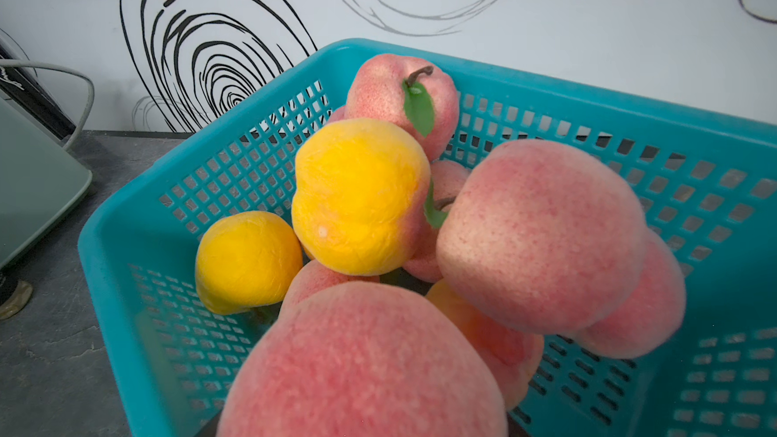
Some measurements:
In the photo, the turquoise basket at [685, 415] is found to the right of the gripper.
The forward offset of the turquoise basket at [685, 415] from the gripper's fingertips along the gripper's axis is 0.03 m.
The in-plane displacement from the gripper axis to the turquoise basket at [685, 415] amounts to 0.16 m to the right and 0.06 m down.
